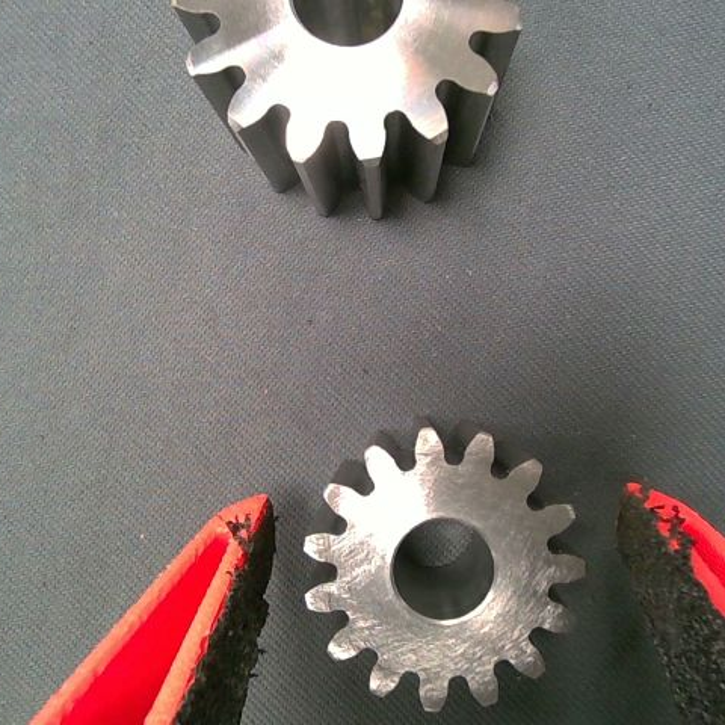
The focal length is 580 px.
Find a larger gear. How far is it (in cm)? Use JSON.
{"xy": [440, 648], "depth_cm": 8.2}
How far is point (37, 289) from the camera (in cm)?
10.4
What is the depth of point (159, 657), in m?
0.065
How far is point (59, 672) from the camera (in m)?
0.103
